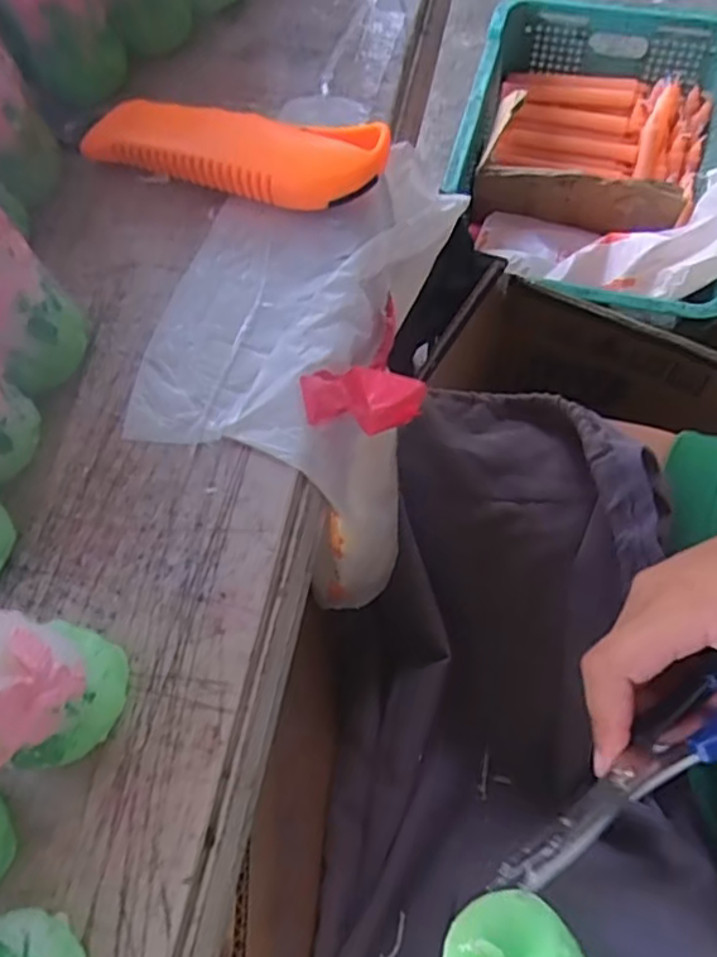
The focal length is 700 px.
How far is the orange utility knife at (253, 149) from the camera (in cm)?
29.8
